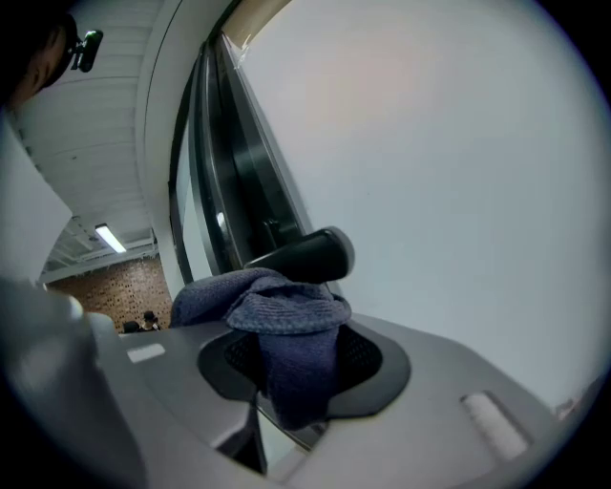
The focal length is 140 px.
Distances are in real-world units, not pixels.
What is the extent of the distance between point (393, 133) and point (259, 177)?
152 mm

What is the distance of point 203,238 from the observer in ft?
0.693

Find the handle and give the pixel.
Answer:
(305, 256)

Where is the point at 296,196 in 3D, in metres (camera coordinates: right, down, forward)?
(-0.010, -0.048, 0.155)

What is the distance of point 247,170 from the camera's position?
0.180 meters

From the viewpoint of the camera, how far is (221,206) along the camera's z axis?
0.178 meters

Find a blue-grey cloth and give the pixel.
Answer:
(277,320)

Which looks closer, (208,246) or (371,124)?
(371,124)

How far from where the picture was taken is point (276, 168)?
0.157m

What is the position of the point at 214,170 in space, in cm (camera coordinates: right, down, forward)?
(-13.8, -10.5, 18.5)

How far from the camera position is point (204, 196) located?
20.4cm

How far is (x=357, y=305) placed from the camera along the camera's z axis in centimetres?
13.5

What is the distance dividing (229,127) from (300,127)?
6.15 inches

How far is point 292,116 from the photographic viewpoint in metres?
0.140

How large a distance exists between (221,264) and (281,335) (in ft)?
0.559

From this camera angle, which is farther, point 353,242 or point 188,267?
point 188,267

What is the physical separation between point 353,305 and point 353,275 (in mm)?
34

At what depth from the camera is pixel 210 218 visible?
0.658 feet
